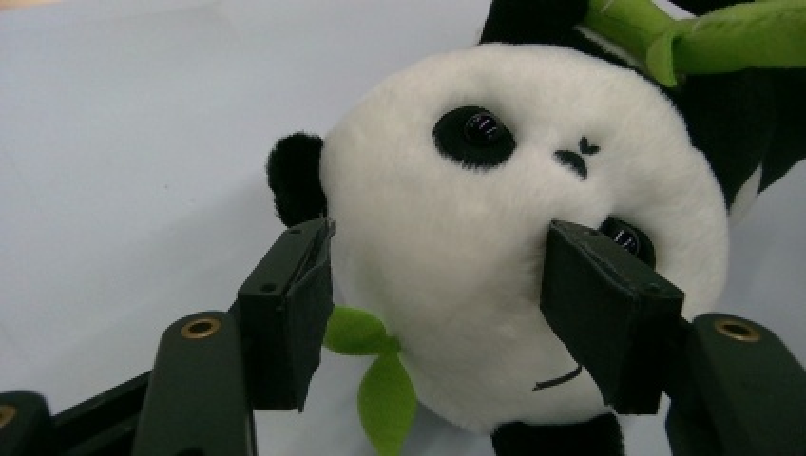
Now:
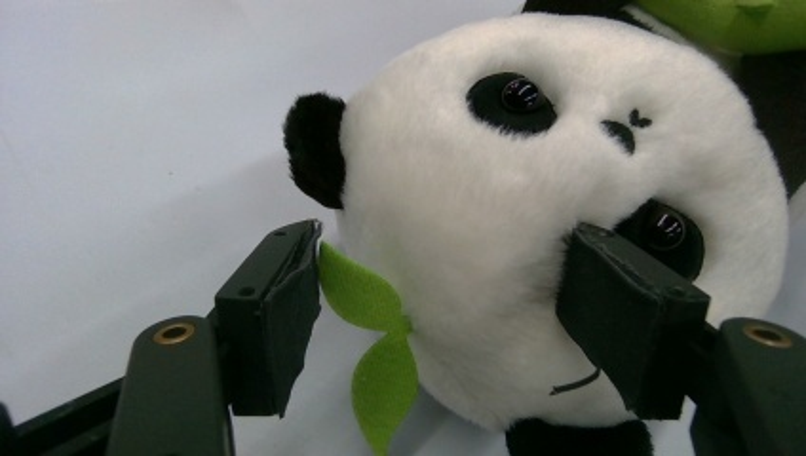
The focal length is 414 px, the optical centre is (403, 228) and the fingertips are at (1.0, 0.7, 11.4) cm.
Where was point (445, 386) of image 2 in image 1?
[435, 396]
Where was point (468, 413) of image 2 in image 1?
[457, 419]
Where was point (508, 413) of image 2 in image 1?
[492, 418]
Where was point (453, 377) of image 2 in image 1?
[441, 388]
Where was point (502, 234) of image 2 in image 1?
[469, 261]
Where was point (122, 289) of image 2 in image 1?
[125, 297]
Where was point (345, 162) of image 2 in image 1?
[326, 199]
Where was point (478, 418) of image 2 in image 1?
[465, 424]
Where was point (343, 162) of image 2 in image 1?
[324, 199]
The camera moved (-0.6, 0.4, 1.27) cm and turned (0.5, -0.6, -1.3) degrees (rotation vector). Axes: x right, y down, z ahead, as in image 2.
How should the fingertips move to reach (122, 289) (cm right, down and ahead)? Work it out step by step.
Same point in image 1: (125, 297)
Lens distortion: small
Corrected for the turn = (125, 297) rotated by (-0.5, 0.6, 1.3) degrees = (129, 294)
Shift in x = 129 - 122 = 7 px, too small to triangulate
Estimated depth ≈ 15.4 cm
Right of the camera ≈ -10.6 cm
Down from the camera ≈ 2.3 cm
Offset = (right, down, depth) - fingertips = (-10.6, 2.3, 15.4) - (1.0, 0.7, 11.4) = (-11.6, 1.6, 4.0) cm
Between the fingers? no
